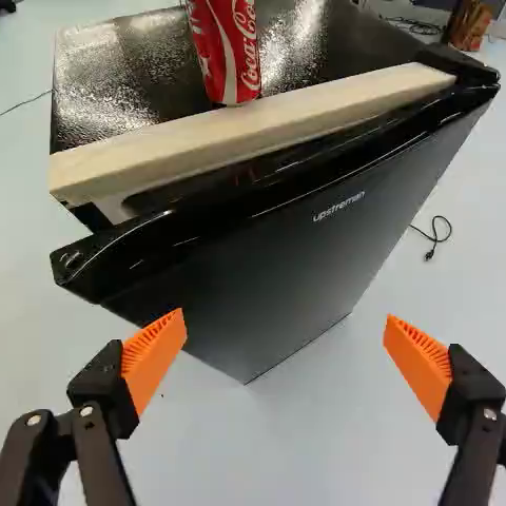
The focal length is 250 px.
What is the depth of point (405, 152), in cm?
29.8
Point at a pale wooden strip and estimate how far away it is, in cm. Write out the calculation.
Pixel: (247, 131)
Edge pixels: (50, 184), (446, 73)
Size in the image = √((446 - 50)² + (184 - 73)²) = 411 px
True size ≈ 42.9 cm
Distance = focal length · true size / size in the image = 250 · 42.9 / 411 = 26.1 cm
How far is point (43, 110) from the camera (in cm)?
160.2
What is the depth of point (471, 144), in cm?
156.4
